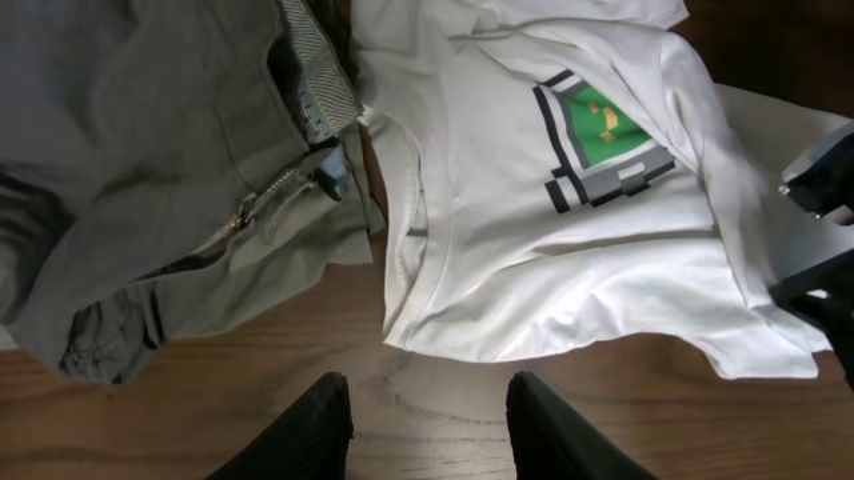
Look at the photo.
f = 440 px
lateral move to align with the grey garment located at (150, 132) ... left by 17.6 cm
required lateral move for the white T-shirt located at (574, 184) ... right
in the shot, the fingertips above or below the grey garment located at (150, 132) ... below
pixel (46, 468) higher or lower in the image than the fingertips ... lower
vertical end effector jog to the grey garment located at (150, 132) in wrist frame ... up by 1.4 cm
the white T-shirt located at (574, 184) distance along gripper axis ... 23.2 cm
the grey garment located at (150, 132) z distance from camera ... 26.9 cm
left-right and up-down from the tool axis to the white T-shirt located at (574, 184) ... right by 10.5 cm; down by 3.0 cm
